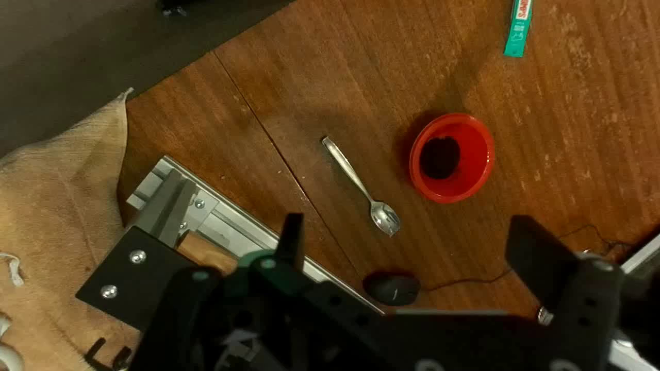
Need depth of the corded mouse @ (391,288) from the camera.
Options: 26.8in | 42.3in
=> 26.8in
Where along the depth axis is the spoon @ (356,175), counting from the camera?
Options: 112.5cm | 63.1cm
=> 63.1cm
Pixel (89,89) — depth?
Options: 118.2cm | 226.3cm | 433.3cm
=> 118.2cm
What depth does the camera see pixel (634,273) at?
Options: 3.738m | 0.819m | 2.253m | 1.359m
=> 0.819m
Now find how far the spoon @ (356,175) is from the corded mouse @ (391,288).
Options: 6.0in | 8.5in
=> 8.5in
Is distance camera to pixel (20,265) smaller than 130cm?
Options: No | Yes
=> Yes
